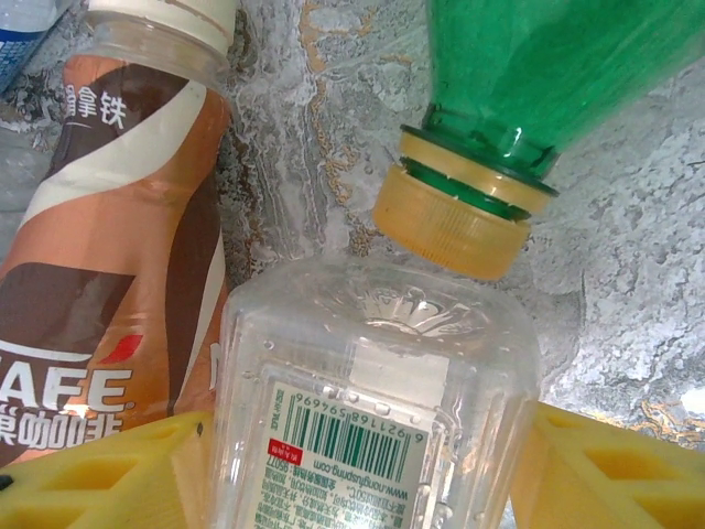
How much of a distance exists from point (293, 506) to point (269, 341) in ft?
0.094

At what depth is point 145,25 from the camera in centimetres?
9.3

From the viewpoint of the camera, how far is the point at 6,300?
8.9 centimetres

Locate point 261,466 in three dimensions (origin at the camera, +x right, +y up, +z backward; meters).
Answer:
(-0.016, -0.034, -0.072)

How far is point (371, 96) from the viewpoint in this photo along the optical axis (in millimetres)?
114

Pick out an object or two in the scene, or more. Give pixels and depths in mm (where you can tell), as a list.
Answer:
- yellow cap (458,220): 74 mm
- green bottle (551,66): 65 mm
- brown coffee bottle (110,243): 91 mm
- clear bottle (375,386)

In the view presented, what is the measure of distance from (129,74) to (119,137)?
1.4 centimetres

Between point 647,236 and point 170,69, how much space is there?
11.8 cm

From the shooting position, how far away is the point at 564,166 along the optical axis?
0.345 feet

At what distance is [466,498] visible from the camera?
2.72 inches

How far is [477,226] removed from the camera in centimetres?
7.4

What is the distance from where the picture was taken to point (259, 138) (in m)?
0.124

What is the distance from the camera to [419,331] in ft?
0.241

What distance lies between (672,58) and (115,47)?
0.104 m

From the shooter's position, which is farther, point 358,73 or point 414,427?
point 358,73

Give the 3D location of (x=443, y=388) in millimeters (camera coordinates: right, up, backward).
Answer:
(14, -19, -67)

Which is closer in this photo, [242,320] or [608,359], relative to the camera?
[242,320]

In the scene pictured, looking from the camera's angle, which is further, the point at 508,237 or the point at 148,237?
the point at 148,237
